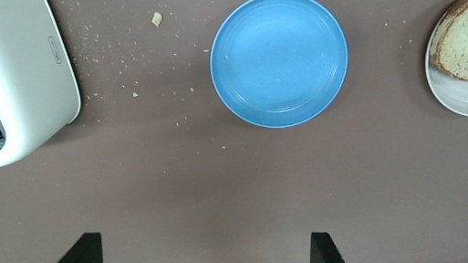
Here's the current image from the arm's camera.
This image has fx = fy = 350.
> What is the forward (approach-axis) distance from the jaw tips to the toaster at (4,65) (cm)? Number only.
22.4
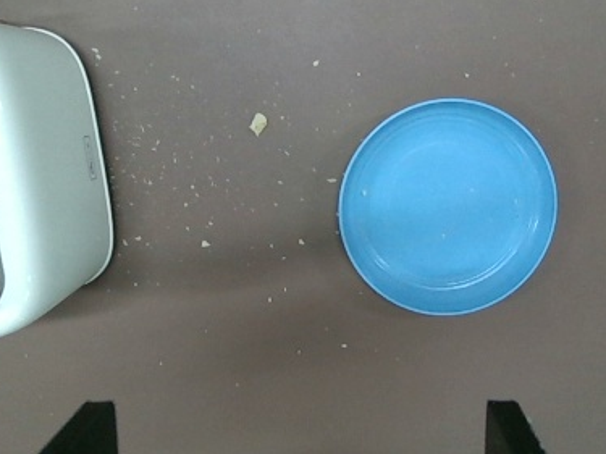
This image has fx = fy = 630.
> What is the forward (approach-axis) distance from the jaw tips to the blue plate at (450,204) (cm)? Number only.
41.7
